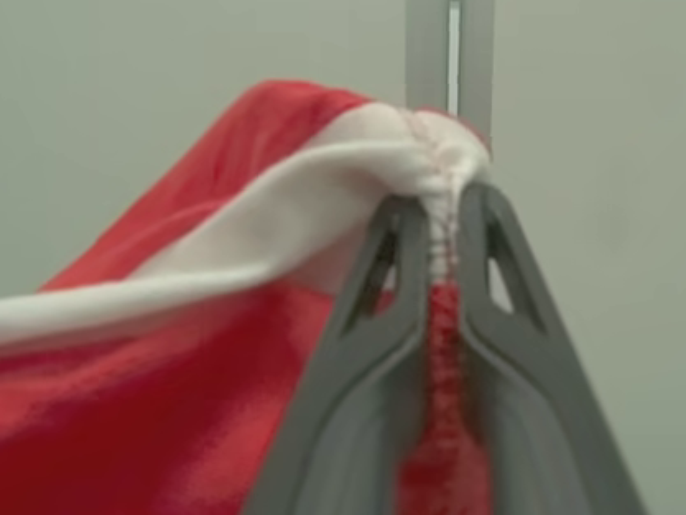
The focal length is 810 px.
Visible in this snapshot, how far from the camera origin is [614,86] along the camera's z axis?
64.5cm

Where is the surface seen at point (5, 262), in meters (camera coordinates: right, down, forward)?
(-0.353, 0.003, 0.900)

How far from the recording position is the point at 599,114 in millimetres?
655

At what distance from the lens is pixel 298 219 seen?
0.370 feet

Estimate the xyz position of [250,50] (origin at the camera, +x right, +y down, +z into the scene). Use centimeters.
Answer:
(-8.4, -19.2, 74.4)

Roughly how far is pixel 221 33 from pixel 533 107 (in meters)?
0.299

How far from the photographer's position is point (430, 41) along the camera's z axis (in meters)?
0.687

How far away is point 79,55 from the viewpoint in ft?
2.663

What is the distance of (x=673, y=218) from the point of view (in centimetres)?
65.3

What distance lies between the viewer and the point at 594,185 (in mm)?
671

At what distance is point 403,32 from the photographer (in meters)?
0.691

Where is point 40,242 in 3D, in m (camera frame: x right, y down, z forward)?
(-0.311, -0.018, 0.878)

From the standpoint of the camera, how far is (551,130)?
0.674 metres
